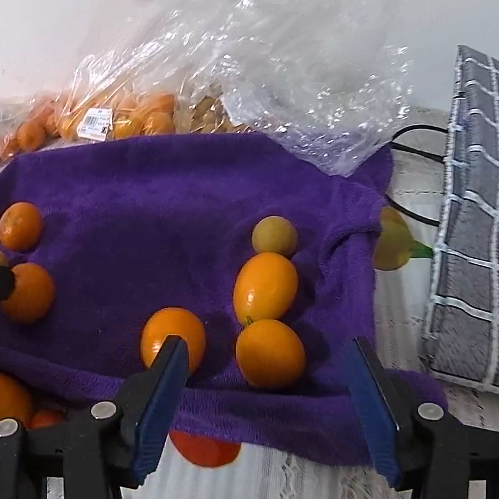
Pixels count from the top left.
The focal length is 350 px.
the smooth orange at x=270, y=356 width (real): 1.2 inches
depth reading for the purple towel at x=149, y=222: 9.6 inches
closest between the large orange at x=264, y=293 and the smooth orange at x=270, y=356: the smooth orange
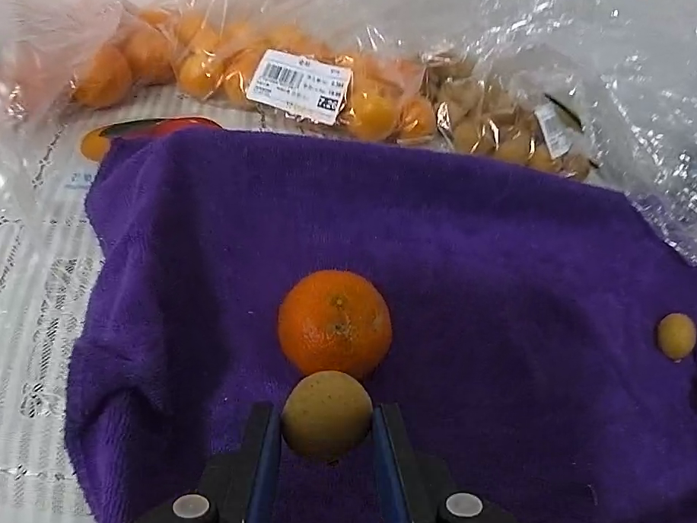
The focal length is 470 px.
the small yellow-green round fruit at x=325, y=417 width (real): 1.0 inches
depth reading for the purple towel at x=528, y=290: 8.9 inches
